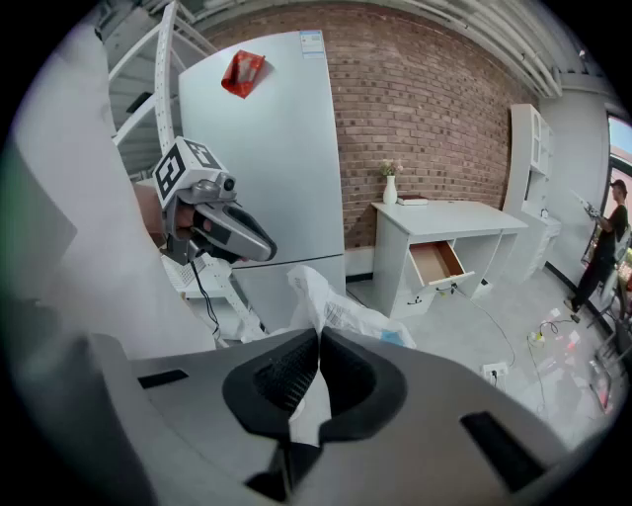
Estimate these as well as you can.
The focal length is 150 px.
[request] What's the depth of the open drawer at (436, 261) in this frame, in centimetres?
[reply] 84.4 centimetres.
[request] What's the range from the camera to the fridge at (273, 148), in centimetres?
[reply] 43.2 centimetres.
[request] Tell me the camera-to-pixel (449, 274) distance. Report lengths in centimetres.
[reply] 76.9 centimetres.
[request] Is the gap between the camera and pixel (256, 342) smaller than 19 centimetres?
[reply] Yep.
